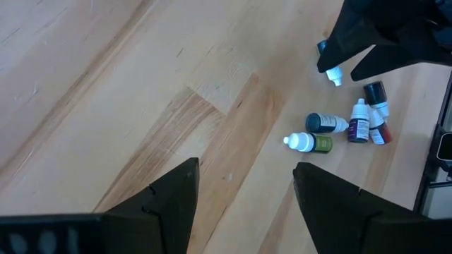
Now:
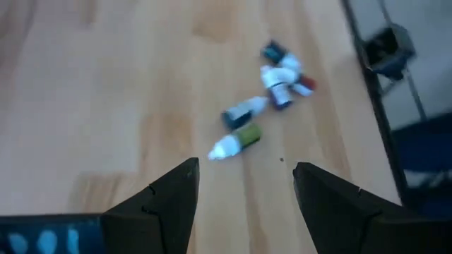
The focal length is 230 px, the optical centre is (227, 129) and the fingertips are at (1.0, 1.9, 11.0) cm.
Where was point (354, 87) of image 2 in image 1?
[414, 164]
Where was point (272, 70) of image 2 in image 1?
[366, 106]
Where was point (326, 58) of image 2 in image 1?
[407, 127]
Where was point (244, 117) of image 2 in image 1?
[327, 128]
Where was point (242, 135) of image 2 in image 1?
[317, 141]
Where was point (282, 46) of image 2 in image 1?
[384, 93]
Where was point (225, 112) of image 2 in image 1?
[316, 115]
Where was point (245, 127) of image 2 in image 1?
[322, 136]
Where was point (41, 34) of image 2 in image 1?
out of view
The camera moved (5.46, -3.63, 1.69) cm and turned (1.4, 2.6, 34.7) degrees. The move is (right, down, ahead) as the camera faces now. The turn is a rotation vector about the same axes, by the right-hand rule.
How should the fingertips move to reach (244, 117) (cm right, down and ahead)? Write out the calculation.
Match in image 1: (327, 128)
Lens distortion: small
Corrected for the turn = (327, 128) rotated by (-1.4, -2.6, -34.7) degrees = (299, 81)
Shift in x = 299 - 244 = 55 px
Pixels from centre = 299 - 227 = 72 px
Depth = (focal length · move right - pixels from centre · move ahead) / shift = (230 · 5.46 - 72 · 1.69) / 55 = (1255.8 - 121.68) / 55 = 1134.12 / 55 = 20.6 cm
Right of the camera = (x - centre x) · depth / focal length = (244 - 227) · 20.6 / 230 = 1.5 cm
Down from the camera = (y - centre y) · depth / focal length = (117 - 129) · 20.6 / 230 = -1.1 cm
From the fingertips = (right, down, depth) - fingertips = (1.5, -1.1, 20.6) - (1.0, 1.9, 11.0) = (0.5, -3.0, 9.6) cm
Between the fingers? no
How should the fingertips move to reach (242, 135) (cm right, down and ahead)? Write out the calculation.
Match in image 1: (317, 141)
Lens distortion: small
Corrected for the turn = (317, 141) rotated by (-1.4, -2.6, -34.7) degrees = (298, 97)
Shift in x = 298 - 242 = 56 px
Pixels from centre = 298 - 227 = 71 px
Depth = (focal length · move right - pixels from centre · move ahead) / shift = (230 · 5.46 - 71 · 1.69) / 56 = (1255.8 - 119.99) / 56 = 1135.81 / 56 = 20.3 cm
Right of the camera = (x - centre x) · depth / focal length = (242 - 227) · 20.3 / 230 = 1.3 cm
Down from the camera = (y - centre y) · depth / focal length = (135 - 129) · 20.3 / 230 = 0.5 cm
From the fingertips = (right, down, depth) - fingertips = (1.3, 0.5, 20.3) - (1.0, 1.9, 11.0) = (0.3, -1.4, 9.3) cm
Between the fingers? no
